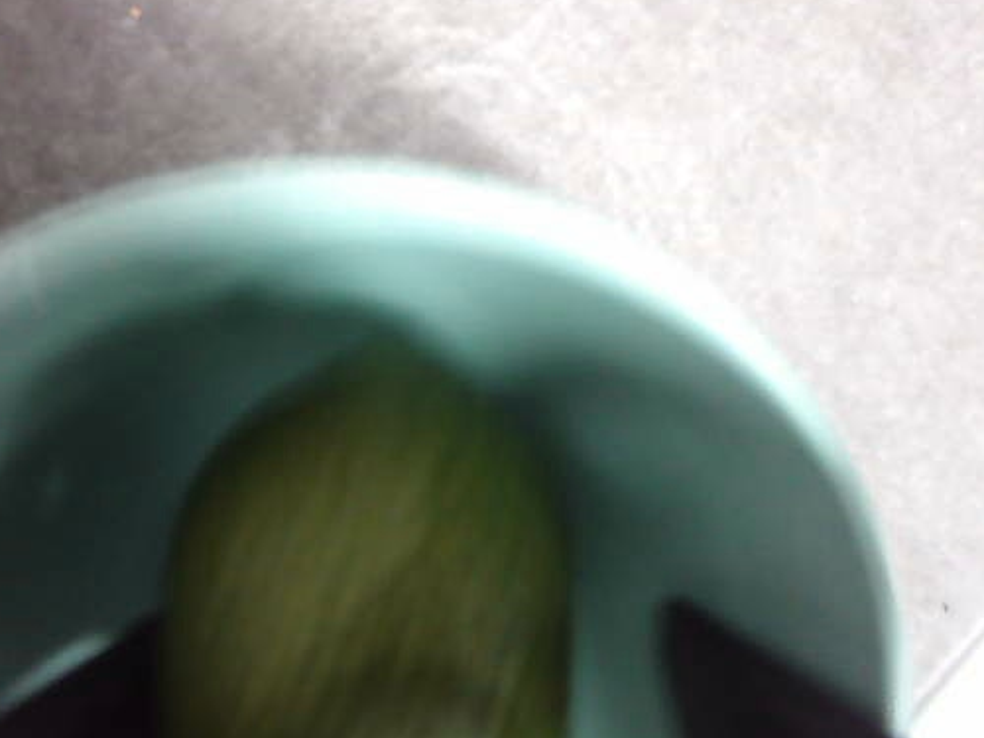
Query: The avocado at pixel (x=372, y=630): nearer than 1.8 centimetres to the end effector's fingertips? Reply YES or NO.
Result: NO
